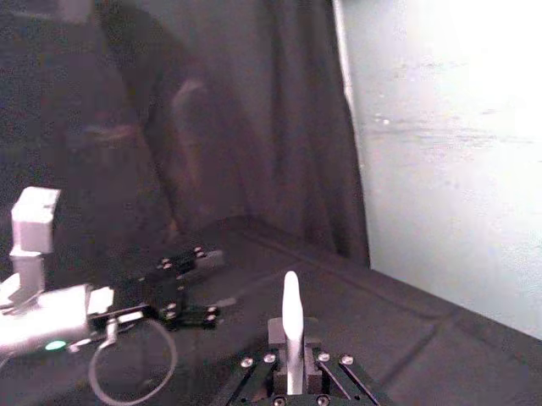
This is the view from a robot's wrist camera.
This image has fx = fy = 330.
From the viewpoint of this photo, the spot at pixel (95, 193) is 0.731 m away.
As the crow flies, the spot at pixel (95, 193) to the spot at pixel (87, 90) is 0.217 m.
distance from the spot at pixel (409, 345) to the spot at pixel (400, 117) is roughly 0.522 m
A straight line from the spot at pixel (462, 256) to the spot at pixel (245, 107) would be 0.602 m long.
